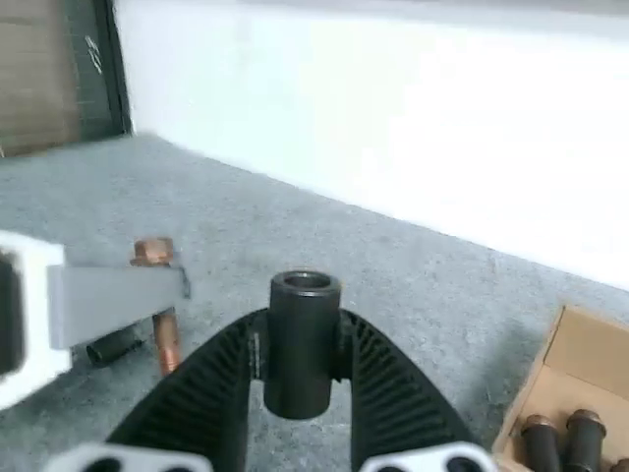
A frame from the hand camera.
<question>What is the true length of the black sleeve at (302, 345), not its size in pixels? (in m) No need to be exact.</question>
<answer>0.04</answer>
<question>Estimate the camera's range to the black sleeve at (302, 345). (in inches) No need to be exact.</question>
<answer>5</answer>
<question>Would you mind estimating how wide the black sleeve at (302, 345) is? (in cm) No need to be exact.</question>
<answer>2</answer>
